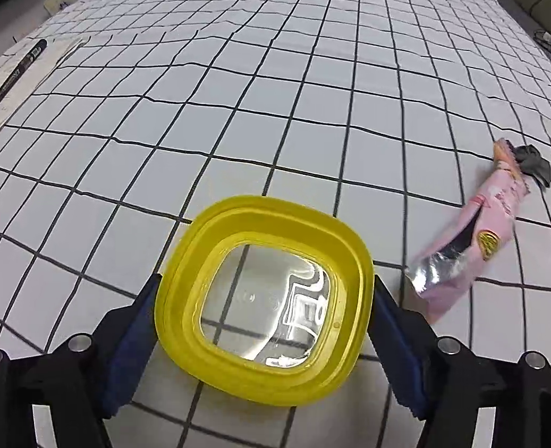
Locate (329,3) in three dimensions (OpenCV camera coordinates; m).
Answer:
(0.071, -0.278, 0.342)

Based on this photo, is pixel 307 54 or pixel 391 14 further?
pixel 391 14

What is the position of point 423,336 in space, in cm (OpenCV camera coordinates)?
(4.2, 3.2, 8.2)

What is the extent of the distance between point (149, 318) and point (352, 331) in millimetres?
66

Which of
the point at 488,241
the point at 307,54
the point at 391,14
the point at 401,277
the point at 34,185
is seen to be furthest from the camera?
the point at 391,14

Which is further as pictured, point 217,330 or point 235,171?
point 235,171

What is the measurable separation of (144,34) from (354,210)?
11.74 inches

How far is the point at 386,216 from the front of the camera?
0.553 ft

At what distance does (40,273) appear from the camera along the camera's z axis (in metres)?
0.14

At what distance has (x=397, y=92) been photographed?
0.23m

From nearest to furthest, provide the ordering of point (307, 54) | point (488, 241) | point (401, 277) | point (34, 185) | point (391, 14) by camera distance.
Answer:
point (488, 241) → point (401, 277) → point (34, 185) → point (307, 54) → point (391, 14)

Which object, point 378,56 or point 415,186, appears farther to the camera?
point 378,56

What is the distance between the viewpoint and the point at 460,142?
201 mm

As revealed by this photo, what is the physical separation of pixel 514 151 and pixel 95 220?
273mm

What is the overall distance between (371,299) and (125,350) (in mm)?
78

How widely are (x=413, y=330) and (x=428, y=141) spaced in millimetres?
159

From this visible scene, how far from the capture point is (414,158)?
19.2 cm

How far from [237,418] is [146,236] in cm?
10.0

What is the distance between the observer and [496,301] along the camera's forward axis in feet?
0.46

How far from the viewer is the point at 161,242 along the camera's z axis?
0.16 meters

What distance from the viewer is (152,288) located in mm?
103

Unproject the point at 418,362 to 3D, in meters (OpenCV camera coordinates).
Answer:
(0.037, 0.036, 0.073)

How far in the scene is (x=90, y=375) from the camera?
0.215 ft
